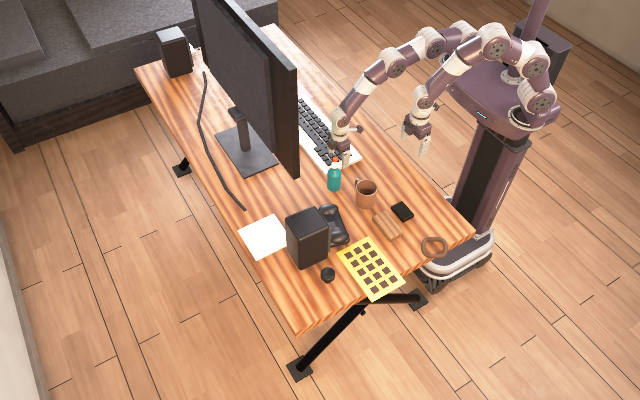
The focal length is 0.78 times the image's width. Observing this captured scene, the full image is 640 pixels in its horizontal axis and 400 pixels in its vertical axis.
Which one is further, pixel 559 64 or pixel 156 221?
pixel 156 221

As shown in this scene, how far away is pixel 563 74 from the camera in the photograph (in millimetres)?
3919

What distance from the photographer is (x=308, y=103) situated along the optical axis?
2.51 meters

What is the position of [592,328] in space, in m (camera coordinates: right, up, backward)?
(1.418, -0.669, -2.602)

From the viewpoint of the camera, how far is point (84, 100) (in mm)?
3328

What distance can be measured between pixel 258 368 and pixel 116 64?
7.094 feet

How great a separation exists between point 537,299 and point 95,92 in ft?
9.90

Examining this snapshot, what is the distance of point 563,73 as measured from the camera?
392.7cm

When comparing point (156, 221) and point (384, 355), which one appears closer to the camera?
point (384, 355)

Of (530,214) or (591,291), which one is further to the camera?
(530,214)

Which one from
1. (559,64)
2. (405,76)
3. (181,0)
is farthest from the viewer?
(405,76)

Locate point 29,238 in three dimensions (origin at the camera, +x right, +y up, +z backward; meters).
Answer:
(-1.688, -0.224, -2.905)

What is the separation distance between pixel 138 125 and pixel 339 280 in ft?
7.37

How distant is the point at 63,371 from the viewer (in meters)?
2.43

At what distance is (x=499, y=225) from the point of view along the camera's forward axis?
3.00 metres

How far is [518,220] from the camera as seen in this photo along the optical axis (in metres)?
3.03

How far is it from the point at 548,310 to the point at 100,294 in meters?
2.40

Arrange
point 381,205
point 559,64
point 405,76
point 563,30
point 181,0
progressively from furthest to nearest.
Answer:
1. point 563,30
2. point 405,76
3. point 181,0
4. point 381,205
5. point 559,64

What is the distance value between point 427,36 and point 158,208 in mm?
1968

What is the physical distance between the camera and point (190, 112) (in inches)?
97.91

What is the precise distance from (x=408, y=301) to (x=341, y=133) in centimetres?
106.8

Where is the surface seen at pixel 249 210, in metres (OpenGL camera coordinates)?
(-0.298, -0.044, -2.112)

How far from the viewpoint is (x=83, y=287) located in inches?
106.79
